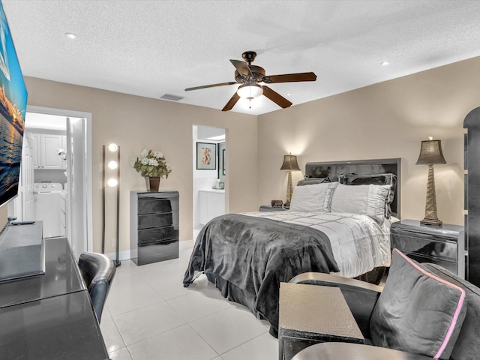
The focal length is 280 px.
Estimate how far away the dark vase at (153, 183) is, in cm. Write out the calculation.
Edges: (145, 179), (160, 179)
Real size ≈ 23.3 cm
Apparent size = 160 − 145 = 15 px
Distance from the camera = focal length × real size / apparent size = 280 × 23.3 / 15 = 434.9 cm
